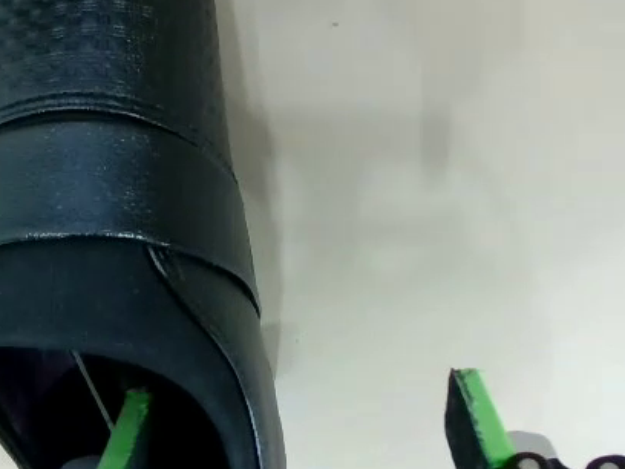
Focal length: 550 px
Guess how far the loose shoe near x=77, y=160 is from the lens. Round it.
Roughly 9 cm.
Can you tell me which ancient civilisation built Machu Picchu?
Machu Picchu was built by the Inca in the 15th century, so it isn't strictly ancient.
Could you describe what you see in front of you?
A dark, shiny item that looks like a shoe, with a band across it and an opening at the near end, fills the left side of the view. It rests on a plain, pale surface. My two green-tipped gripper fingers are at the bottom, and the left one is at the item's opening.
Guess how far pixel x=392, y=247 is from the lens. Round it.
Roughly 19 cm.
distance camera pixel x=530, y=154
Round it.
Roughly 18 cm.
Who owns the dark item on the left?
I can't tell who owns it from the photo.
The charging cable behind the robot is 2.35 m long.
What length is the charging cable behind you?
The charging cable behind me is 2.35 m long.
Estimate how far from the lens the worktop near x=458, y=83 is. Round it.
Roughly 17 cm.
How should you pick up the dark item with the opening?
Pinch its side wall gently.
